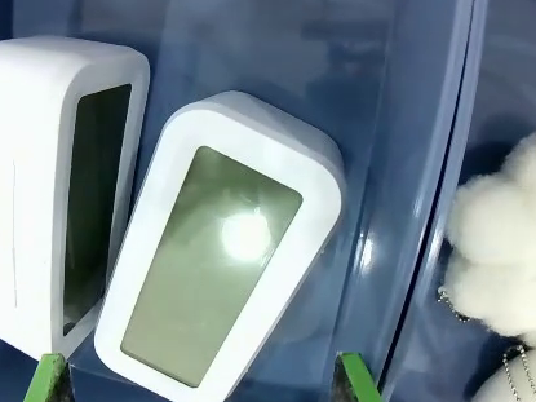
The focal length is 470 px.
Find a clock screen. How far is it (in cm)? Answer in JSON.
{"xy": [216, 260], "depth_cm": 17.8}
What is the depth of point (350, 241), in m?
0.22
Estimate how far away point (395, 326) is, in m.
0.13
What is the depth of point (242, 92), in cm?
19.6
